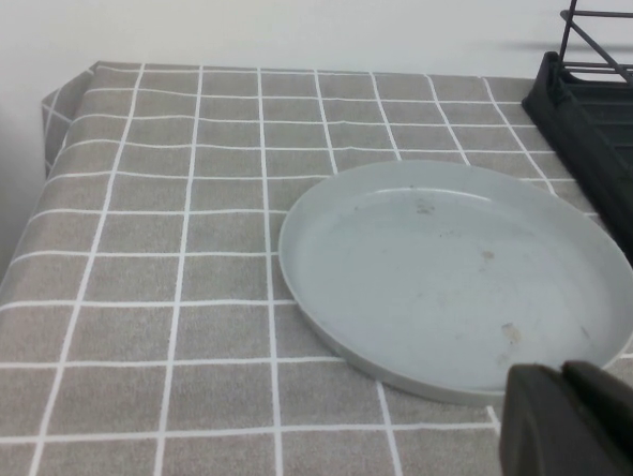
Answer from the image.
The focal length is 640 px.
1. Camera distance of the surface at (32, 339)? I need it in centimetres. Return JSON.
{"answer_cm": 31.9}
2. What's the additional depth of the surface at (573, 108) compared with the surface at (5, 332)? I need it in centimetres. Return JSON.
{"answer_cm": 16.9}
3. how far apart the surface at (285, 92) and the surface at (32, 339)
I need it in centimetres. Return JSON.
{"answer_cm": 30.1}
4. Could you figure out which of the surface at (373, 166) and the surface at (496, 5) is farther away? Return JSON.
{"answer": "surface at (496, 5)"}
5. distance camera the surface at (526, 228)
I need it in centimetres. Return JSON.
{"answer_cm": 41.5}
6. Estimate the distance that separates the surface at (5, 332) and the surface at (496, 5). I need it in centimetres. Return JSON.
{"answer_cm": 44.8}
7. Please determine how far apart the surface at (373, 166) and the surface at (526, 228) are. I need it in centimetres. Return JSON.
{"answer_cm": 10.9}
